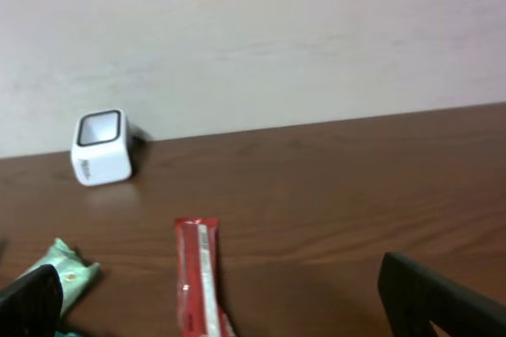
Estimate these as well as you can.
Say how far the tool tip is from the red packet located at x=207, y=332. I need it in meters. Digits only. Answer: 0.173
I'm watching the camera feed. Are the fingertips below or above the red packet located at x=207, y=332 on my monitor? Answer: above
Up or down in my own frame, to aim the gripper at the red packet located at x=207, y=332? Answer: down
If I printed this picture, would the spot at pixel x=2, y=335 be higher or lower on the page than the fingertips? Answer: lower
